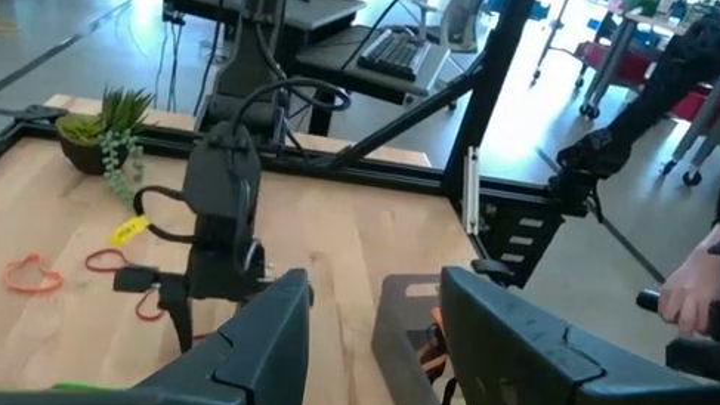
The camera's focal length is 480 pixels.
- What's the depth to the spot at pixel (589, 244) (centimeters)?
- It's about 261.6 centimeters away.
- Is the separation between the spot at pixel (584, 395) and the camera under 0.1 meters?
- yep
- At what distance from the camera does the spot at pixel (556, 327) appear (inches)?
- Close to 3.0 inches.
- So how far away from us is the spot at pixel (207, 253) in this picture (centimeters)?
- Maybe 38.8 centimeters.
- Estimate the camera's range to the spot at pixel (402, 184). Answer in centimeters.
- Around 86.2 centimeters.
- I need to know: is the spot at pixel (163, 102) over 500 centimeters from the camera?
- nope
